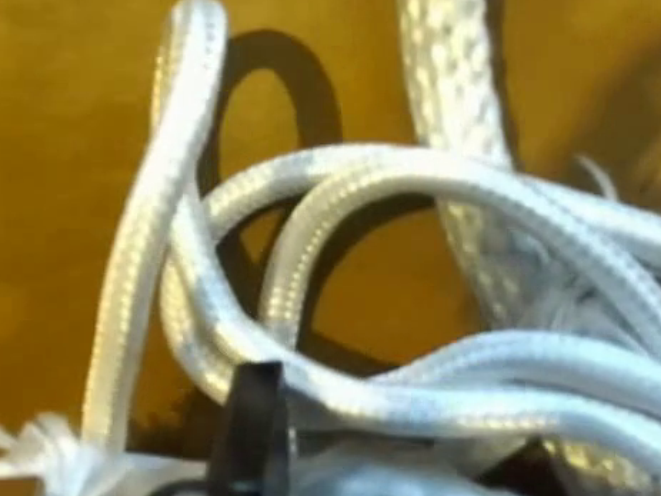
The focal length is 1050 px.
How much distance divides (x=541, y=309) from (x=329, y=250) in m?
0.036

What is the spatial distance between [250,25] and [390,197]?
0.036 m

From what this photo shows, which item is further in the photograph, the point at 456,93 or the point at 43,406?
the point at 43,406

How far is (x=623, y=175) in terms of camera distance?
0.164 meters

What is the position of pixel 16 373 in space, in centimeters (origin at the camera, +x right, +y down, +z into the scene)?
(-5.4, 2.2, 18.2)

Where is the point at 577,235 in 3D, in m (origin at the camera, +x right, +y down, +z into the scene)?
(0.036, -0.002, 0.152)

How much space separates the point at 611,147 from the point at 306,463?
6.9cm

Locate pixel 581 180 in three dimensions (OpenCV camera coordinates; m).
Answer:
(0.040, -0.011, 0.165)

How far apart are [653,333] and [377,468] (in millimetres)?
46

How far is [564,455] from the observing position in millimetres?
161

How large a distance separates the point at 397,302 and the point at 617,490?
46 millimetres

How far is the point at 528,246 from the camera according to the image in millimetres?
162

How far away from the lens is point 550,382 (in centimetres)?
15.2

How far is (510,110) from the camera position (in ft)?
0.544

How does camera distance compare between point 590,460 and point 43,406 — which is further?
point 43,406

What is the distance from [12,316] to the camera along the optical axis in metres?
0.182

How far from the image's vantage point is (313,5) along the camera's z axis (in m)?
0.169

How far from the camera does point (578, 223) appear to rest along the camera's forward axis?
152 mm

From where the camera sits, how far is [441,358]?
6.20 inches

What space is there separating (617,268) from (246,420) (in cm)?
5.9
